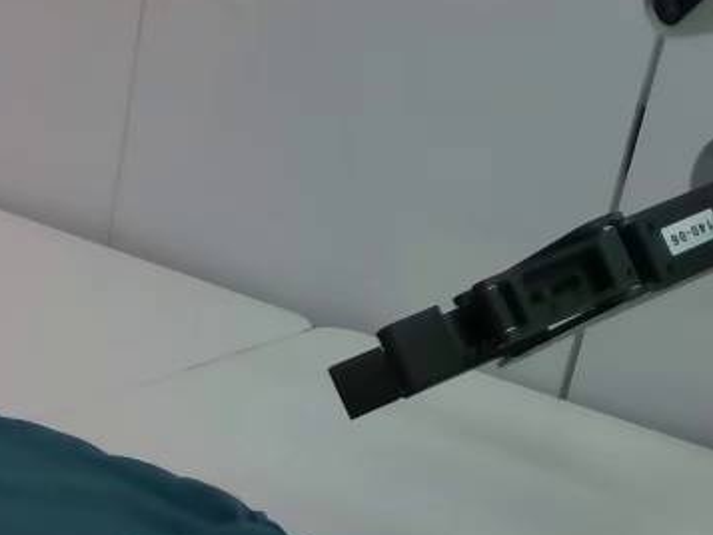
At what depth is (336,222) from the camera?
2.950 ft

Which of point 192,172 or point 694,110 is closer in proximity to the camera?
point 694,110

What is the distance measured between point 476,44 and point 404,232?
0.460ft

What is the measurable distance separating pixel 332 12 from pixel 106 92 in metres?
0.200

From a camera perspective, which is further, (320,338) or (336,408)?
(320,338)

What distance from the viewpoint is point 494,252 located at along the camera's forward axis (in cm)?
85.3

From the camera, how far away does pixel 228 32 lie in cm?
91.6

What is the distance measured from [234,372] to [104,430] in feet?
0.469

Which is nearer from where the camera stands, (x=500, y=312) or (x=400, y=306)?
(x=500, y=312)

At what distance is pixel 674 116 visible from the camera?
0.793 meters

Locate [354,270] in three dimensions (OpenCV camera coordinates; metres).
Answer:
(-0.002, 0.002, 0.898)

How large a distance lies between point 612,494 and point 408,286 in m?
0.254

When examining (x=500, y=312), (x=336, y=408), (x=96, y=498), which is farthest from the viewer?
(x=336, y=408)

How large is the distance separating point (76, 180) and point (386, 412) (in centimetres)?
38.0

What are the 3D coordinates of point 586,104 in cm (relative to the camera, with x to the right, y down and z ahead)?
(15.3, -10.8, 81.5)

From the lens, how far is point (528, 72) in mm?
828

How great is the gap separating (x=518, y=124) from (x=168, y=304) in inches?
10.70

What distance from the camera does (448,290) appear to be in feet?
2.853

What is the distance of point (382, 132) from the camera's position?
2.873ft

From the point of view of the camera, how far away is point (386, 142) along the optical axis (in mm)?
875

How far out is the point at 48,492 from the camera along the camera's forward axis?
52.6 centimetres

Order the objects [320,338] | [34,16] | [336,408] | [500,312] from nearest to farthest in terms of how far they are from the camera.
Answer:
[500,312]
[336,408]
[320,338]
[34,16]

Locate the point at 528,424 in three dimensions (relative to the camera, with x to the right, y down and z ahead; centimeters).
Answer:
(11.0, 10.0, 77.0)
